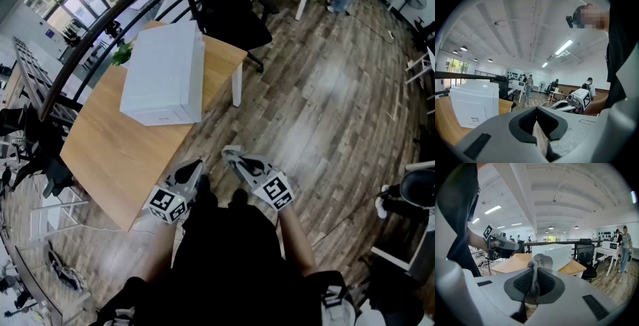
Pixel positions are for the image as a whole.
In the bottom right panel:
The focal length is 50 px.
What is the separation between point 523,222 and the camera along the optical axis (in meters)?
5.294

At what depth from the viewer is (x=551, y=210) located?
3573 mm

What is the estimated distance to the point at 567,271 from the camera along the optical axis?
1.423 feet

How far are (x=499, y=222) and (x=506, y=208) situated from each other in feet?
9.632

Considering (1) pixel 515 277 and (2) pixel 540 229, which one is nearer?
(1) pixel 515 277

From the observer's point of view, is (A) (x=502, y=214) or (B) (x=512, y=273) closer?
(B) (x=512, y=273)

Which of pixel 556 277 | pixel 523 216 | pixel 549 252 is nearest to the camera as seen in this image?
pixel 556 277

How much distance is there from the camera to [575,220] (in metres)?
4.608

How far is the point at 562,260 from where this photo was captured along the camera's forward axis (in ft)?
1.578

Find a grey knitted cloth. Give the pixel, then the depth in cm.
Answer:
[540, 260], 12.3 cm

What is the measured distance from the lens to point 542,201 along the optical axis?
8.606ft

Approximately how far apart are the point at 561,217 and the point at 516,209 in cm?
446.0

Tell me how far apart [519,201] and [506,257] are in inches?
58.02

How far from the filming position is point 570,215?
12.741ft

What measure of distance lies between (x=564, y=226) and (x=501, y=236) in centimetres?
725.9

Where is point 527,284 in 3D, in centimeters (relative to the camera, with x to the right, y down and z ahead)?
(-1.9, 7.9, 7.5)

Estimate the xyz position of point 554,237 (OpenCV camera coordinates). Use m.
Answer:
(2.375, -0.788, 6.193)

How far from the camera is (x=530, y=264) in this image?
0.365 ft
